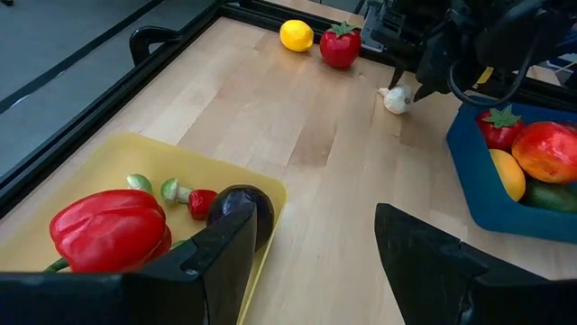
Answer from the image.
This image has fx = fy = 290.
(1) Any idea how wide the red tomato at x=340, y=45 is? Answer in mm.
Solution: That'd be about 67 millimetres.
(2) closer one? the red tomato at x=340, y=45 / the purple eggplant at x=239, y=195
Solution: Looks like the purple eggplant.
(3) Quick one: the yellow tray at x=136, y=157 or the red pepper at x=109, y=229, which is farther out from the camera?
Solution: The yellow tray is the more distant one.
